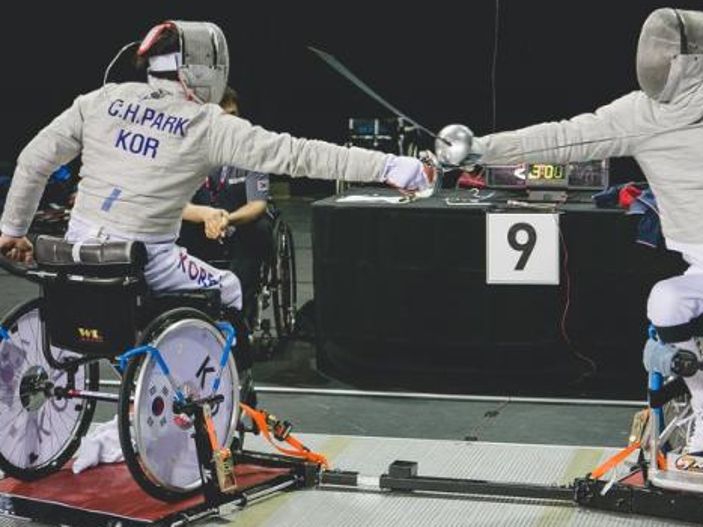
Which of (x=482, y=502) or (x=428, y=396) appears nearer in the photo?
(x=482, y=502)

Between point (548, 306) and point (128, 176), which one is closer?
point (128, 176)

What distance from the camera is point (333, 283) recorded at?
1098 centimetres

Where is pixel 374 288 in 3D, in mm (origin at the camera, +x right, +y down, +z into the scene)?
(89, 98, 10799)

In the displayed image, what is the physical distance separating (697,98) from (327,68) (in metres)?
14.9

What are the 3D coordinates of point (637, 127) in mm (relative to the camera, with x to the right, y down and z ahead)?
(835, -398, 7994)

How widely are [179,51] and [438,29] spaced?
13582 mm

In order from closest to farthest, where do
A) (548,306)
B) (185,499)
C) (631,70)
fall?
(185,499)
(548,306)
(631,70)

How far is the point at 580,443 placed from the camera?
934cm

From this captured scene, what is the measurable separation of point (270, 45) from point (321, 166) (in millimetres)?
14343

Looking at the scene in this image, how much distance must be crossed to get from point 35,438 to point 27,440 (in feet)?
0.19

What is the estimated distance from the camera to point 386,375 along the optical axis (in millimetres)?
10964

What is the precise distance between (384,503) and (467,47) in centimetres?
1388

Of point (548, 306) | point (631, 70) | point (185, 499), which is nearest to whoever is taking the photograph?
point (185, 499)

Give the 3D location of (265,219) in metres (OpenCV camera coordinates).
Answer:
(-0.37, -0.19, 11.95)

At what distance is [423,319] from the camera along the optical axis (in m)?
10.7

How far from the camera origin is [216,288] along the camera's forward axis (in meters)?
8.29

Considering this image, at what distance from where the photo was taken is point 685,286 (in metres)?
7.68

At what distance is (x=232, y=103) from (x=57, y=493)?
11.7 feet

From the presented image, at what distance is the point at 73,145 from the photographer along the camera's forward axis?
27.1 ft

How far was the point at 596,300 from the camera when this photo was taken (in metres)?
10.4

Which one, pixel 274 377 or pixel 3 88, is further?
pixel 3 88

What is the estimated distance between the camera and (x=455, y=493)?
807 centimetres
